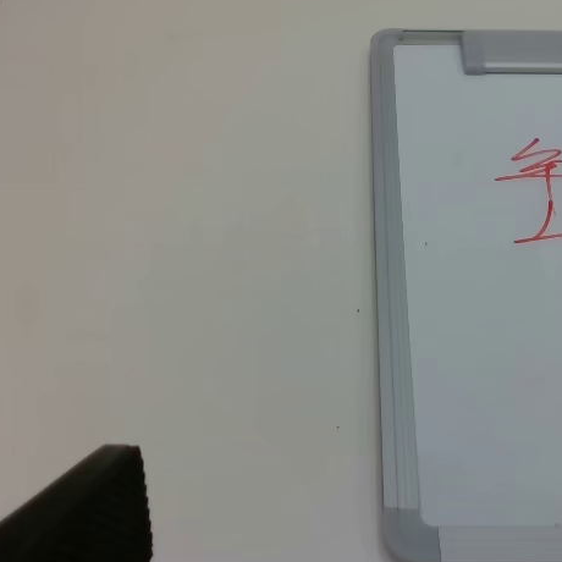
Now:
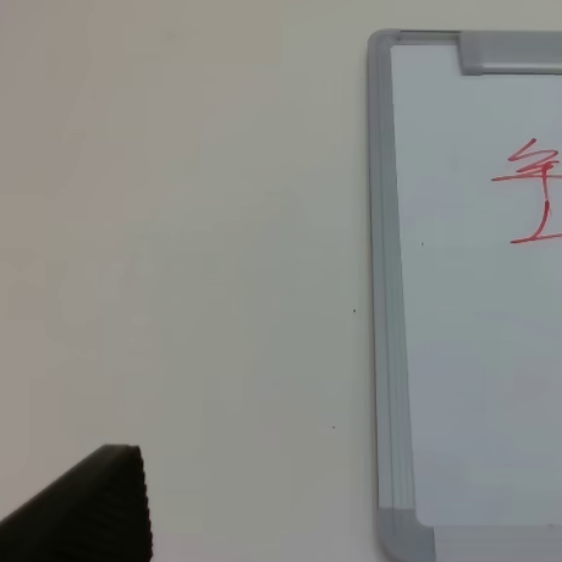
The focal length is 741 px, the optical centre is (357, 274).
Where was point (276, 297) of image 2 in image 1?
[280, 297]
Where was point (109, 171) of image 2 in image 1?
[112, 172]
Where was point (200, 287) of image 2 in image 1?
[204, 288]
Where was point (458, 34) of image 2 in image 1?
[461, 34]
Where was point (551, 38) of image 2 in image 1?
[554, 37]
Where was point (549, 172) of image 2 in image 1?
[552, 172]
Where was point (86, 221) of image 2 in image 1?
[89, 222]
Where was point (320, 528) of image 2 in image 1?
[325, 528]
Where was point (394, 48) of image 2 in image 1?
[396, 47]
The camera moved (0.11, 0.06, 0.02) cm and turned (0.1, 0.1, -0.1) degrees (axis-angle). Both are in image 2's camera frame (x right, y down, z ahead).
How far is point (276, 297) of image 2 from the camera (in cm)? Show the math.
In image 1: (280, 297)
Lens distortion: small
Corrected for the turn = (280, 297) rotated by (-0.1, -0.1, 0.1) degrees = (279, 298)
Parallax in x = 279 - 276 = 3 px, too small to triangulate
Depth by eye: about 39.9 cm
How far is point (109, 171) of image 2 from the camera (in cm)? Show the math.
In image 1: (112, 172)
Lens distortion: small
Corrected for the turn = (112, 172) rotated by (-0.1, -0.1, 0.1) degrees = (111, 173)
Parallax in x = 111 - 109 = 2 px, too small to triangulate
Depth by eye: about 45.6 cm
